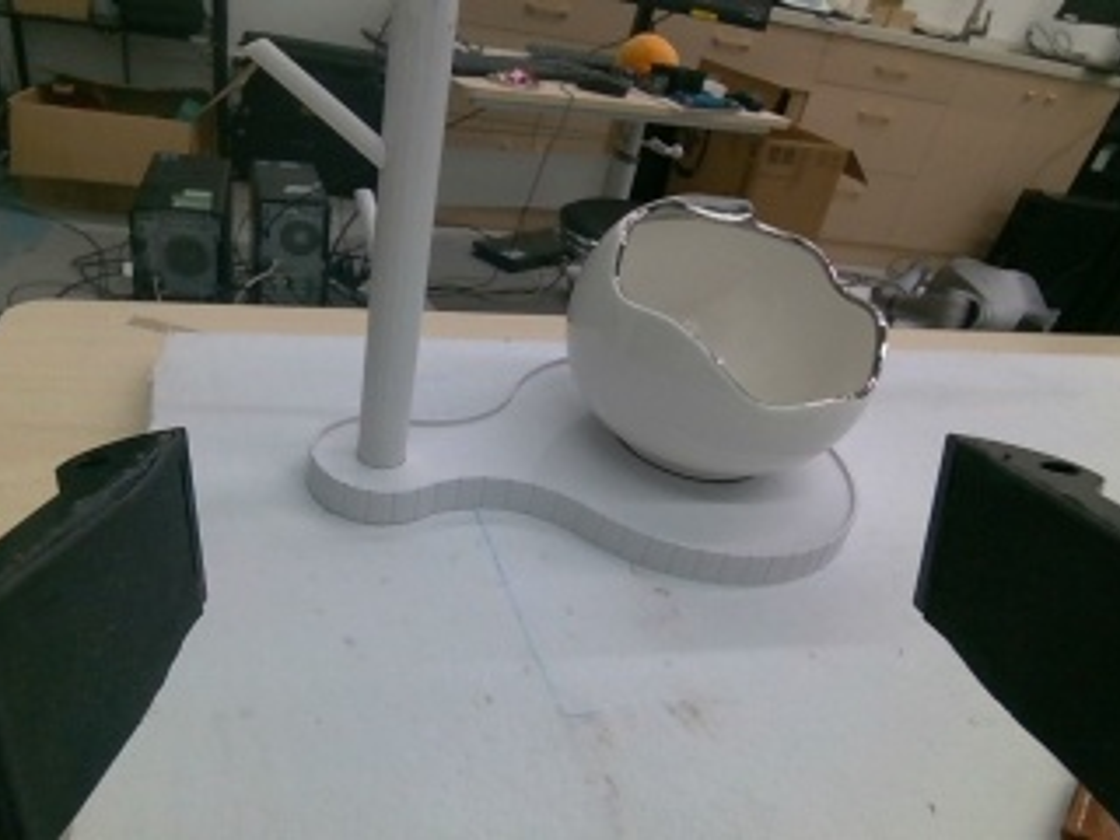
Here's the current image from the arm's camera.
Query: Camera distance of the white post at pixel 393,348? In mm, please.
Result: It's roughly 284 mm from the lens.
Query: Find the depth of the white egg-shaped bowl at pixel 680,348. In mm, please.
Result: About 285 mm.
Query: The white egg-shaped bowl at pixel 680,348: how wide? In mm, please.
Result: roughly 124 mm
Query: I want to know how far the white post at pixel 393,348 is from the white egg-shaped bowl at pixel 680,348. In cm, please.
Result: That's roughly 10.7 cm.
